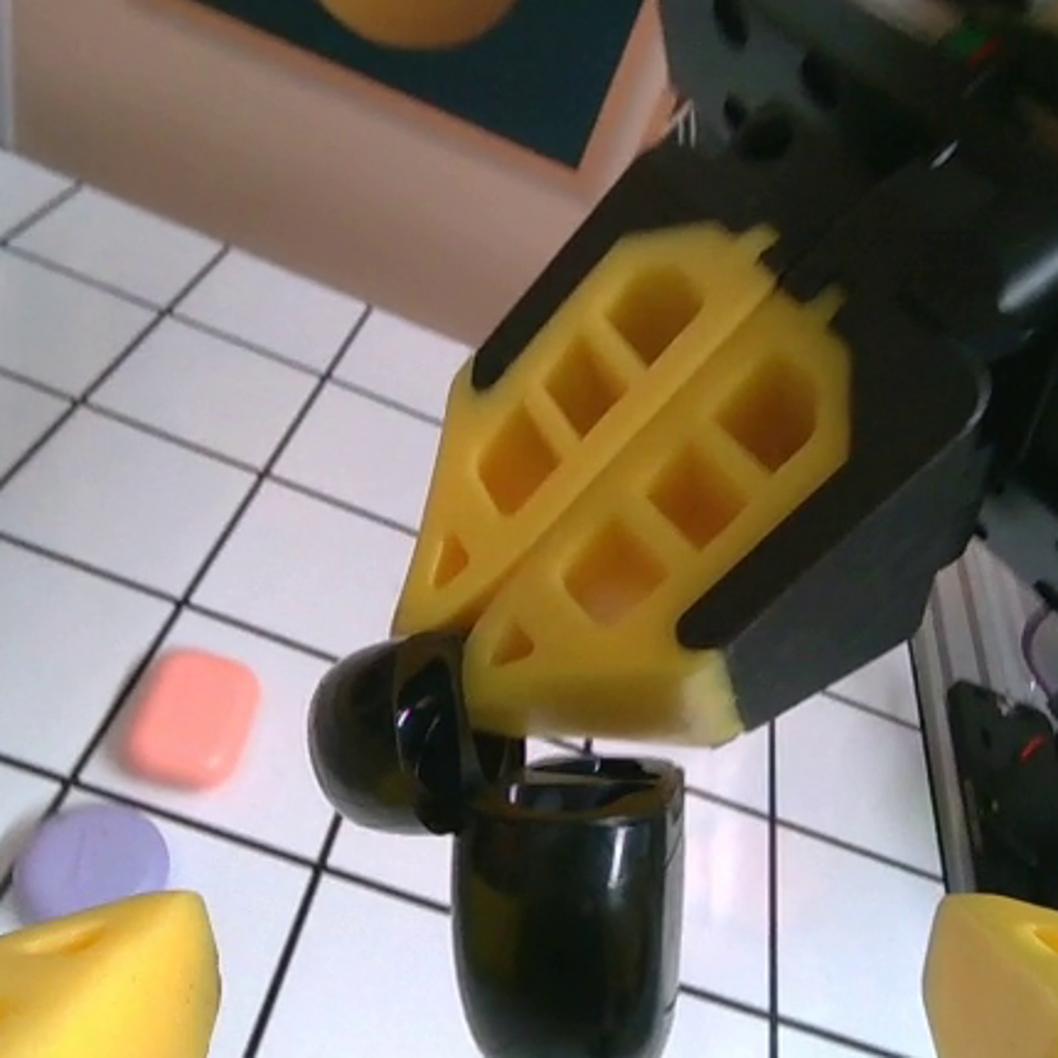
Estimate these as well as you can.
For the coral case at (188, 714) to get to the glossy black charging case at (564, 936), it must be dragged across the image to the right.
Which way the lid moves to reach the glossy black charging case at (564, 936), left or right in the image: right.
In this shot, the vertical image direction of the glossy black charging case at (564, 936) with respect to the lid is down.
